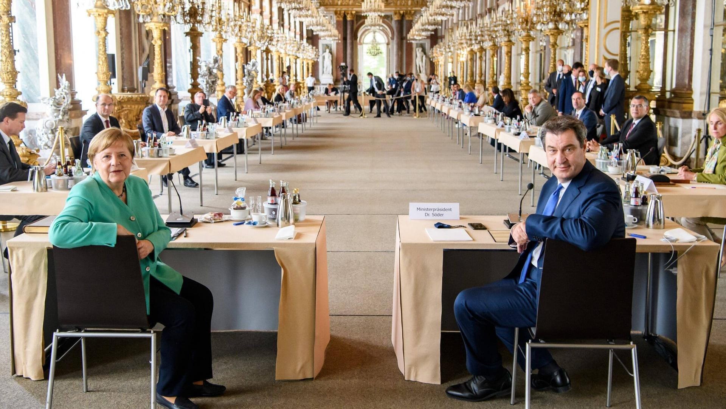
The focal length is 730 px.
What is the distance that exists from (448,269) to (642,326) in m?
1.05

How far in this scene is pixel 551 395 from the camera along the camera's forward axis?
3197mm

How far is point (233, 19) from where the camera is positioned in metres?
16.9

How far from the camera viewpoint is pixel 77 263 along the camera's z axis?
2.79 metres

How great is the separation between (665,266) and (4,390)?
10.1 ft

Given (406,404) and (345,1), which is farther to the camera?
(345,1)

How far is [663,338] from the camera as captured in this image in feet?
12.3

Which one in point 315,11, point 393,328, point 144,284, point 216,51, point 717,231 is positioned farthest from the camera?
point 315,11

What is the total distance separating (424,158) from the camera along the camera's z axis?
1240 cm

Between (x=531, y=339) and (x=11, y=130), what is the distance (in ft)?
13.7

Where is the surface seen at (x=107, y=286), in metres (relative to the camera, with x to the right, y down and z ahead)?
(-0.99, 0.32, 2.82)

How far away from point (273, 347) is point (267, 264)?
0.44 metres

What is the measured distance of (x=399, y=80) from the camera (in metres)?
28.1

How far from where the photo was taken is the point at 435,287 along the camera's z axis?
10.7 ft

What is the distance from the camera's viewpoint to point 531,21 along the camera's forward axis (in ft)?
46.1

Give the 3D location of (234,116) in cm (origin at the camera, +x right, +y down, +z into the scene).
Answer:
(-193, -132, 1100)

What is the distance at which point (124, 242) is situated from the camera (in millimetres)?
2768

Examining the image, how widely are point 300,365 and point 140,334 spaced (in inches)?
30.4

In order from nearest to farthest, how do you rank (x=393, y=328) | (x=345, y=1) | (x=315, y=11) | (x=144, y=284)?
(x=144, y=284) → (x=393, y=328) → (x=315, y=11) → (x=345, y=1)

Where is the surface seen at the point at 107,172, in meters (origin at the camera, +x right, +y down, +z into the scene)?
(-1.07, -0.14, 3.06)

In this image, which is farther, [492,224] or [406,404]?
[492,224]

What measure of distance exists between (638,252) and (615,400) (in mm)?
701

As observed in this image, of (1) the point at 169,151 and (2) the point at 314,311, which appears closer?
(2) the point at 314,311
